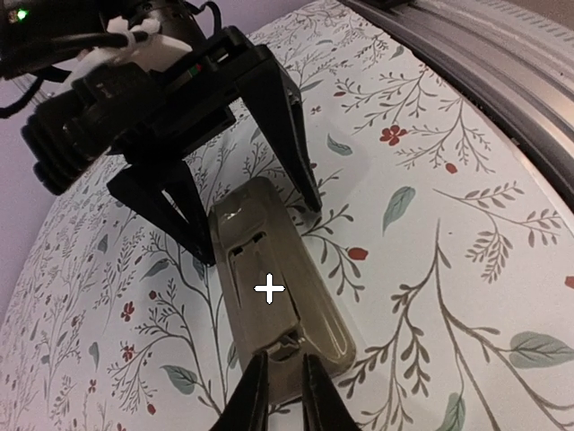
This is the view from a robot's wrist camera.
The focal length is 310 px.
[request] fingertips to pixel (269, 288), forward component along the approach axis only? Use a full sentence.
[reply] The approach depth from the fingertips to pixel (269, 288) is about 0.039m.
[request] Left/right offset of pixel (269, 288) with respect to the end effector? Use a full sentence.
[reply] To be in line with pixel (269, 288), the fingertips should slide 0.007m left.
